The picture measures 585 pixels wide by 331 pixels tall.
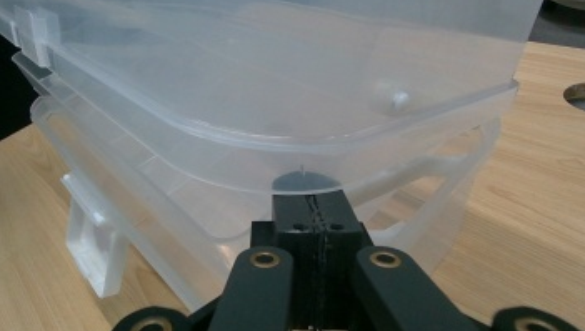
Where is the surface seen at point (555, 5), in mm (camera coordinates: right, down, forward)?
(1170, -712, 1703)

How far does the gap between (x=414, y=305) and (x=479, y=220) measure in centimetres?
24.0

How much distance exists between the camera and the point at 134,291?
0.873 ft

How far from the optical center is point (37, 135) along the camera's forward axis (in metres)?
0.47

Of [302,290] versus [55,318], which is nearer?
[302,290]

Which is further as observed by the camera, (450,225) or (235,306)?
(450,225)

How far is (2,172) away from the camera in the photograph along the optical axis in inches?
16.43

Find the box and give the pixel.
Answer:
[252, 85]

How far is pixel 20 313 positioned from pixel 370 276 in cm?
31.4

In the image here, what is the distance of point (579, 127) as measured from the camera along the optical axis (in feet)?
1.07

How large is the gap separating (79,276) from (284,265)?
0.28 m

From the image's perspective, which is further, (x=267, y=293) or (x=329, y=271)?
(x=329, y=271)

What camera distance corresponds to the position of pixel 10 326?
0.26 metres

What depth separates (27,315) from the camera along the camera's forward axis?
0.864 ft

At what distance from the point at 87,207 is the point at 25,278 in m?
0.16

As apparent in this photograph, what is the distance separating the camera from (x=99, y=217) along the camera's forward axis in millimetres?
190

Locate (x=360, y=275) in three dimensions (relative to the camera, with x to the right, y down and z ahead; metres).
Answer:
(0.014, 0.022, 0.073)

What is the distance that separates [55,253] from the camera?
0.31 m
